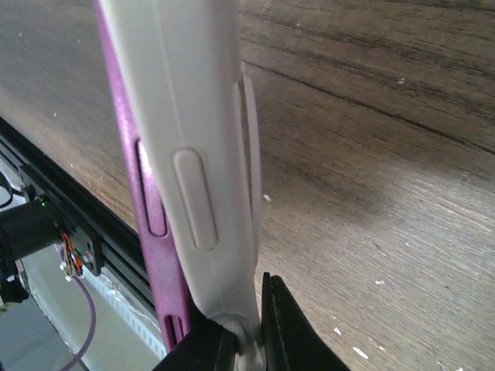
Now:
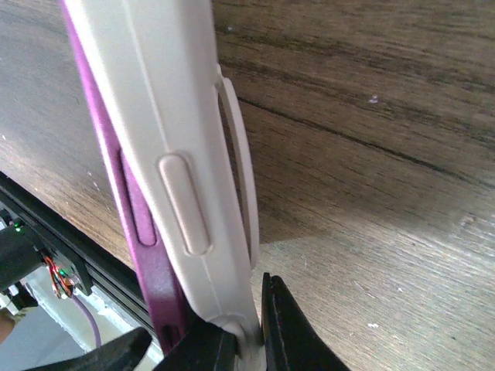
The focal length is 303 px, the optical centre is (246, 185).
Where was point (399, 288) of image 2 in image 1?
[405, 243]
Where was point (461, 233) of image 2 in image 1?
[459, 189]
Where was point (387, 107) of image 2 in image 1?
[411, 86]
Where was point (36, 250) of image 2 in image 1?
[56, 225]
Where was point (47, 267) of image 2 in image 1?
[62, 244]
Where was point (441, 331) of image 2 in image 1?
[437, 282]
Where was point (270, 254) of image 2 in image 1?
[296, 218]
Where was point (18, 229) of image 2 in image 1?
[42, 204]
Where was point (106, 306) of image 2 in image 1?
[113, 287]
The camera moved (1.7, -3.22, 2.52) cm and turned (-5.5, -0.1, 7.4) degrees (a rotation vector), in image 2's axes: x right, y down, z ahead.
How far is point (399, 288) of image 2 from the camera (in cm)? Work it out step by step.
In image 1: (405, 243)
Lens distortion: small
Corrected for the turn = (405, 243) rotated by (5.5, 0.1, -7.4) degrees = (408, 193)
Parallax in y = 193 - 288 = -95 px
Pixels from centre = 193 - 185 = 8 px
Depth = (focal length * move down - pixels from centre * move ahead) / parallax = (303 * (-3.22) - 8 * 2.52) / (-95) = (-975.66 - 20.16) / (-95) = -995.82 / (-95) = 10.5 cm
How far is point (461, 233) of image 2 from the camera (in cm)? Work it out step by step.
In image 1: (459, 189)
Lens distortion: small
Corrected for the turn = (459, 189) rotated by (5.5, 0.1, -7.4) degrees = (458, 132)
Parallax in y = 132 - 233 = -101 px
Pixels from centre = 132 - 185 = -53 px
Depth = (focal length * move down - pixels from centre * move ahead) / parallax = (303 * (-3.22) - (-53) * 2.52) / (-101) = (-975.66 - (-133.56)) / (-101) = -842.1 / (-101) = 8.3 cm
